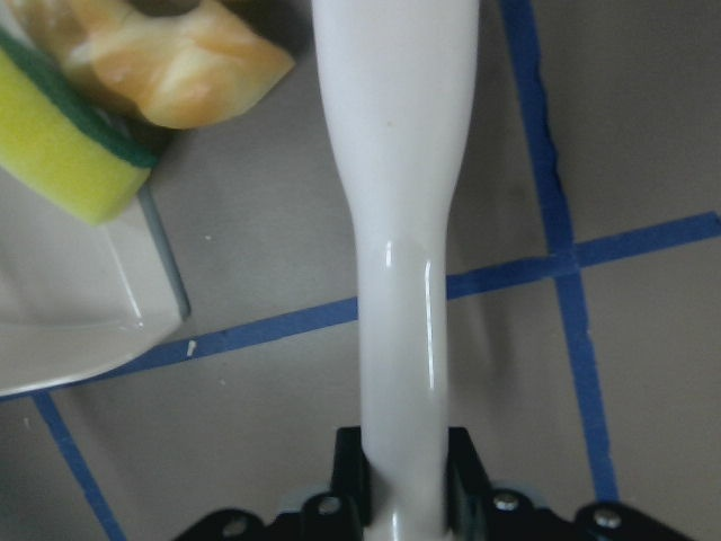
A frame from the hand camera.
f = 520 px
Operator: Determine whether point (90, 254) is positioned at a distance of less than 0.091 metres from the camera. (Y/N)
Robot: N
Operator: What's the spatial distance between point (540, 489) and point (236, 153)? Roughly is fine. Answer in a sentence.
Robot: The distance is about 0.19 metres.
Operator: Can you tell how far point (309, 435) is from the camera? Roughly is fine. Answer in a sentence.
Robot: Point (309, 435) sits about 0.24 metres away.
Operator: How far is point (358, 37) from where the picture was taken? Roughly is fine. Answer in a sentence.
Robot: Point (358, 37) sits about 0.12 metres away.
